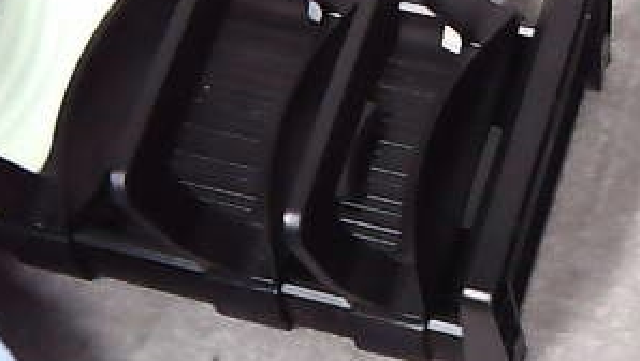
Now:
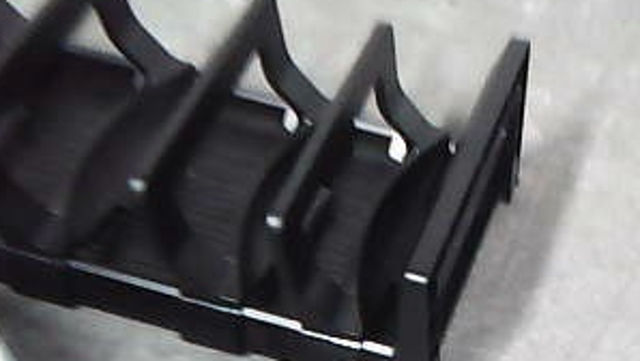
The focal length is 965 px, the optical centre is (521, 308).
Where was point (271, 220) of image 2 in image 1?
[289, 216]
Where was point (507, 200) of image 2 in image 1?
[598, 87]
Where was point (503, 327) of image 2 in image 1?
[600, 269]
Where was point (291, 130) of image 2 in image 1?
[318, 23]
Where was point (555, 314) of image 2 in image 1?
out of view
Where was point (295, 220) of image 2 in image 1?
[321, 201]
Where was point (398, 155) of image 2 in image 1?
[453, 49]
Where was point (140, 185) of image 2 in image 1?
[120, 180]
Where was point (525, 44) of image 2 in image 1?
out of view
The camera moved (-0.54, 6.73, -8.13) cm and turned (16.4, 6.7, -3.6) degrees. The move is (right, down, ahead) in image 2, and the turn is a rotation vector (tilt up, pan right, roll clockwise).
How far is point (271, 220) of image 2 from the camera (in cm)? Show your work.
In image 1: (289, 216)
Lens distortion: small
Without the rotation = (289, 216) rotated by (-16.4, -6.7, 3.6) degrees = (159, 478)
Shift in y = 478 - 220 = 258 px
Pixels from centre = 478 - 308 = 170 px
Depth = (focal length × move down - pixels from centre × move ahead) / shift = (965 × 6.73 - 170 × (-8.13)) / 258 = (6494.45 - (-1382.1)) / 258 = 7876.55 / 258 = 30.5 cm
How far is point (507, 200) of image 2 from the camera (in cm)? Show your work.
In image 1: (598, 87)
Lens distortion: small
Without the rotation = (598, 87) rotated by (-16.4, -6.7, 3.6) degrees = (489, 369)
Shift in y = 369 - 200 = 169 px
Pixels from centre = 369 - 308 = 61 px
Depth = (focal length × move down - pixels from centre × move ahead) / shift = (965 × 6.73 - 61 × (-8.13)) / 169 = (6494.45 - (-495.93)) / 169 = 6990.38 / 169 = 41.4 cm
